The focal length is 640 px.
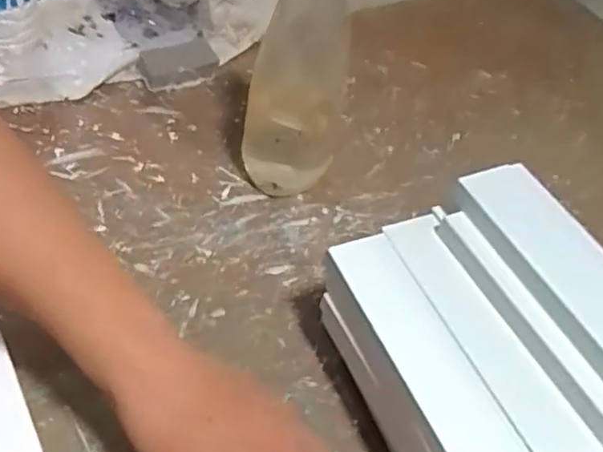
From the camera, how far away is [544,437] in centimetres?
37.0

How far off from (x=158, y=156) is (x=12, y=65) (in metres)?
0.194

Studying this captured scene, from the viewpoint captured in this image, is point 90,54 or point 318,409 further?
point 90,54

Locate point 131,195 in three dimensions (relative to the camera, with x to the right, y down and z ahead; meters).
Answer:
(-0.141, -0.025, 0.517)

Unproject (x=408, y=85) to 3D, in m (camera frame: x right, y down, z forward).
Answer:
(0.108, -0.145, 0.671)

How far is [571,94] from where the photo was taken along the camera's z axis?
681 millimetres

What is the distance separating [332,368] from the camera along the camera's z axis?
44.6 cm

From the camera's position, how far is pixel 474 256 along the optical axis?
0.395 meters

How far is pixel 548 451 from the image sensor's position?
370mm

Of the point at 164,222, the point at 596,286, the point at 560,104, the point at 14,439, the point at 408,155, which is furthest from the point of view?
the point at 560,104

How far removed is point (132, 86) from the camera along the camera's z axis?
607 millimetres

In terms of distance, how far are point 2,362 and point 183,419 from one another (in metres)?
0.140

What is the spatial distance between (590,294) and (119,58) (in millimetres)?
463

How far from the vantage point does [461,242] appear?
0.402 metres

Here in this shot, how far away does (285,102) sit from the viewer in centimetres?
49.6

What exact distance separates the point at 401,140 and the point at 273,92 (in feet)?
0.528

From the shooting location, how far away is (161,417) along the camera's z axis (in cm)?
30.4

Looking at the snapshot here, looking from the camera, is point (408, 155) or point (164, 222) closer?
point (164, 222)

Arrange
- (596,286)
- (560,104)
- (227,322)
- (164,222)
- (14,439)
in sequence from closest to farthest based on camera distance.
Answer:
(14,439) < (596,286) < (227,322) < (164,222) < (560,104)

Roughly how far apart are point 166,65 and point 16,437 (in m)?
0.369

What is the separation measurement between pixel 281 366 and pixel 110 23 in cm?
43.5

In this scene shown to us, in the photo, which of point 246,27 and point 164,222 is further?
point 246,27

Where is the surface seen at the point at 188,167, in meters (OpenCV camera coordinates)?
(-0.099, -0.051, 0.548)
